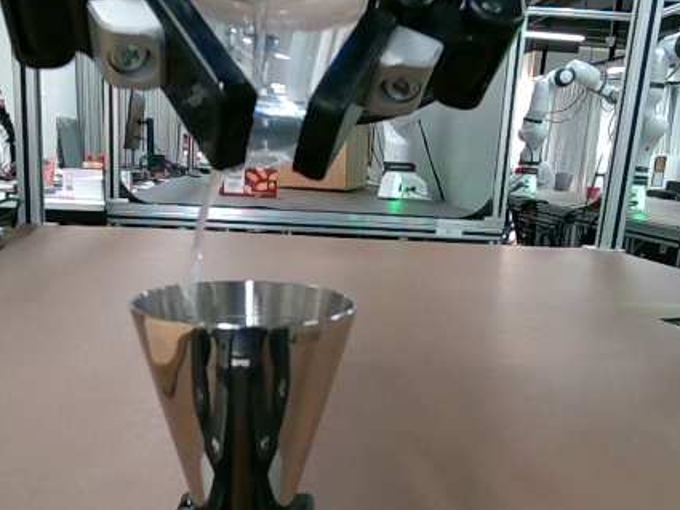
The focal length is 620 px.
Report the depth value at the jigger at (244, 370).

0.107 metres

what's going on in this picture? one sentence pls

A gripper is holding a clear container and pouring a thin stream of clear liquid into a shiny metal jigger on a table, with robot arms in the background.

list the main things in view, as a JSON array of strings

["gripper fingers", "clear container", "stream of liquid", "metal jigger", "table", "cardboard box", "red patterned box", "white robot arms", "metal frame"]

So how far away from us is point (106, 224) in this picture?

1.711 metres

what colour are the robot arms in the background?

mostly white

